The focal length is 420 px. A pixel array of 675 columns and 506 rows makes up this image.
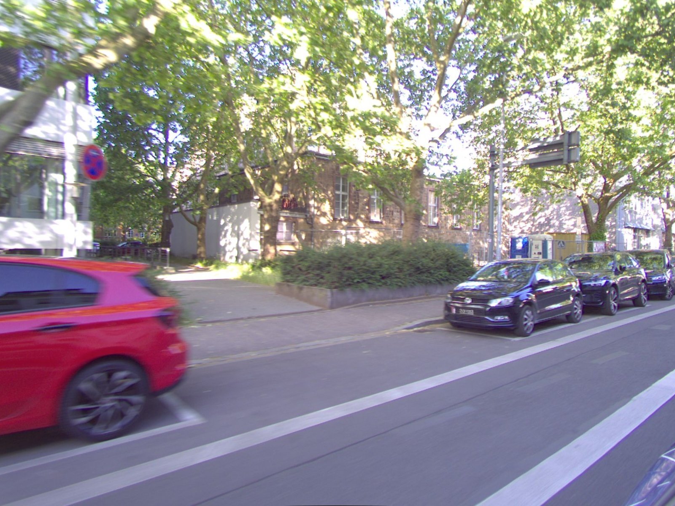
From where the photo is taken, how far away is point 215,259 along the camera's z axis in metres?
25.6

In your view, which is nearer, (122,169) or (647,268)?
(647,268)

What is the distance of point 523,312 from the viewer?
7809 mm

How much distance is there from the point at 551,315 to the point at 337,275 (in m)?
4.76

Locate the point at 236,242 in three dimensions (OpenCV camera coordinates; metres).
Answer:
(-6.48, -0.67, 26.93)

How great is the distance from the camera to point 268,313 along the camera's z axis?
9264 millimetres

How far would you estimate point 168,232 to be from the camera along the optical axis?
32.9 metres

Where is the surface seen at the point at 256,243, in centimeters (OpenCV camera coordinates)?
(-498, -56, 2567)

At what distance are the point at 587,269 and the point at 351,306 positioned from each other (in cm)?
640

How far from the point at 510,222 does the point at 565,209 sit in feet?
18.6

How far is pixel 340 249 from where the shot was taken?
10876 mm

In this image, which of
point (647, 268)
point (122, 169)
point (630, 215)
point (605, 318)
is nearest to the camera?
point (605, 318)

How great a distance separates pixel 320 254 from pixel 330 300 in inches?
50.3

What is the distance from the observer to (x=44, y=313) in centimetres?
326

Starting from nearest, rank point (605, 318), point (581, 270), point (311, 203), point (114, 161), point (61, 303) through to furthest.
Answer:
point (61, 303)
point (605, 318)
point (581, 270)
point (311, 203)
point (114, 161)

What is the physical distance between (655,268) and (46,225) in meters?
23.2

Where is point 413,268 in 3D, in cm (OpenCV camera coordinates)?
(213, 42, 1172)

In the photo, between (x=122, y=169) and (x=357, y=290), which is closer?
(x=357, y=290)

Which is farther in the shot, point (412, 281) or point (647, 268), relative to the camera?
point (647, 268)

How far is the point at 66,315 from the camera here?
3.31m

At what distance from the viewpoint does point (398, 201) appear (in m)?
13.2

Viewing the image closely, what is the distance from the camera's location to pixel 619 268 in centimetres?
1141

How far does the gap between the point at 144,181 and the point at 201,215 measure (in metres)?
15.1
